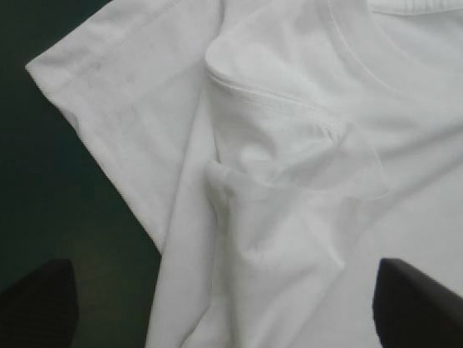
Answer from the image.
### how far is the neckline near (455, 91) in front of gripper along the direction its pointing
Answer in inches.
That'd be 5.5 in.

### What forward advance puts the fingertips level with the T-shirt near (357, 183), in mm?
Approx. 128 mm.

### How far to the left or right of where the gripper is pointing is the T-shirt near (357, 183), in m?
0.080 m right.

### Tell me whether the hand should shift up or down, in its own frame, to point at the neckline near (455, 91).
Go up.

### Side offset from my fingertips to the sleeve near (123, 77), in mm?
That's 62 mm left.

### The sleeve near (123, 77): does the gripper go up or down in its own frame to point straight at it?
You'd move up.

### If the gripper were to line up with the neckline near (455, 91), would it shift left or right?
Going by the photo, right.

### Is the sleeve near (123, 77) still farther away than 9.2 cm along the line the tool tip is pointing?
yes

